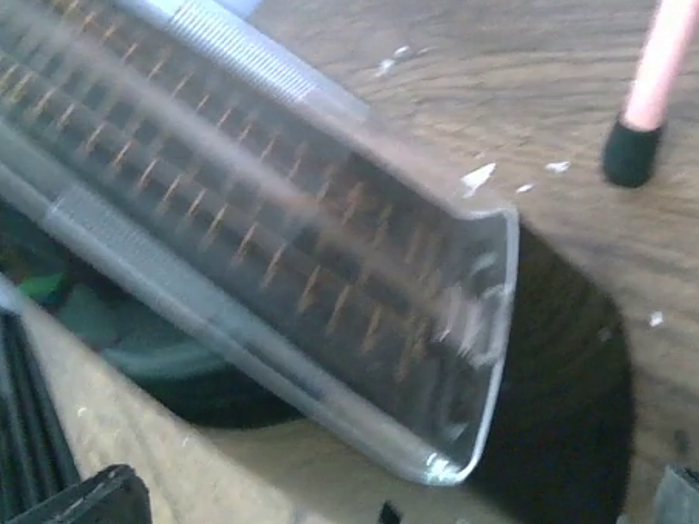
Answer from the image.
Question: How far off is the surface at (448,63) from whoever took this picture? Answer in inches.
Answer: I'd say 14.5 inches.

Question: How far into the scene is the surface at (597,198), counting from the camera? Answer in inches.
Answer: I'd say 9.2 inches.

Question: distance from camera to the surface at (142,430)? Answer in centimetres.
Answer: The depth is 35.6 centimetres.

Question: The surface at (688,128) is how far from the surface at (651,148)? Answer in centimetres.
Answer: Somewhere around 2.9 centimetres.

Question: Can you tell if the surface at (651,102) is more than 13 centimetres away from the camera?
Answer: Yes.

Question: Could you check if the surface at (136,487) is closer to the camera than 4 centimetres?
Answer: No.

